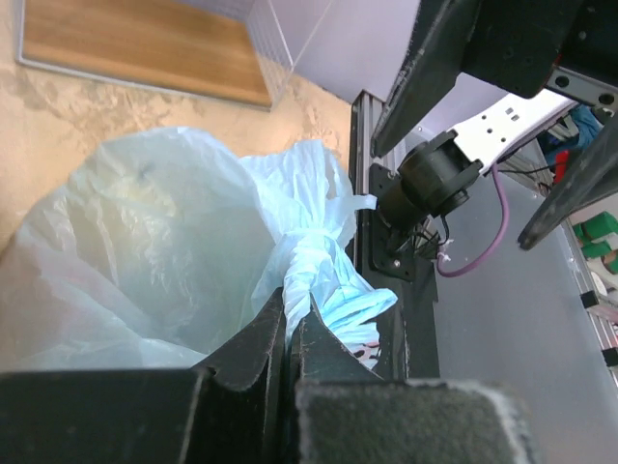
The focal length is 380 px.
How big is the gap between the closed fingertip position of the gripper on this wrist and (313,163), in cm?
7.9

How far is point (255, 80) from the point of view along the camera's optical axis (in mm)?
560

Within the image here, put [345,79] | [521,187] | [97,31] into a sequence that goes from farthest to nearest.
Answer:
1. [521,187]
2. [345,79]
3. [97,31]

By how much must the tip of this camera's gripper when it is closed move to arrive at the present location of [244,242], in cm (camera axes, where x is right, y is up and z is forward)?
(-3.1, 2.1, 6.0)

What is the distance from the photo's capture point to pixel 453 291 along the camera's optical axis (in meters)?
0.541

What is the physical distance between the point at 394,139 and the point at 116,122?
35.9cm

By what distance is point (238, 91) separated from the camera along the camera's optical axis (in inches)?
20.79

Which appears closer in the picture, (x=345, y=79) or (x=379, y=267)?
(x=379, y=267)

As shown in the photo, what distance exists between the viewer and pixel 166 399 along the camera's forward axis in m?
0.031

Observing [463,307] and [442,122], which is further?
[442,122]

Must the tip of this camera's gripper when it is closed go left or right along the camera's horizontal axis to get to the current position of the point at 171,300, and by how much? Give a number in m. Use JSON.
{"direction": "left", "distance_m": 0.087}

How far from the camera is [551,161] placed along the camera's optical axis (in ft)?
3.423

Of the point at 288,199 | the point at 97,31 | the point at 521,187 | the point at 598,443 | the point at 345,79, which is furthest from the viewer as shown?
the point at 521,187

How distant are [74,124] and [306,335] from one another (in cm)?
40.7

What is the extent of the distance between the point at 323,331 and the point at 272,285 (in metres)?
0.052

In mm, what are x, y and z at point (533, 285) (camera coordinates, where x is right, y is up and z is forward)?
(386, -89, 660)

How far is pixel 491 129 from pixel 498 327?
291 mm

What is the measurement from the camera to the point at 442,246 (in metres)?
0.579

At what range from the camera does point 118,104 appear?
0.426 metres

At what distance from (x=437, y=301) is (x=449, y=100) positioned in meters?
0.411

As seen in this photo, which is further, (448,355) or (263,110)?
(263,110)

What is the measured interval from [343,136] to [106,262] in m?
0.448

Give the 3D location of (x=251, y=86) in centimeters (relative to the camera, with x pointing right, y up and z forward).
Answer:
(-9.3, 21.7, 54.7)

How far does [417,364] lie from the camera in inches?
17.33

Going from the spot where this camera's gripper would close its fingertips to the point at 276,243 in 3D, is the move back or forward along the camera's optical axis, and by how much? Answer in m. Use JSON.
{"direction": "forward", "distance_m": 0.023}

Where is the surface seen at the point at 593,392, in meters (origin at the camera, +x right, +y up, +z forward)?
(0.438, -0.248, 0.585)

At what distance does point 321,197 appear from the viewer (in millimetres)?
182
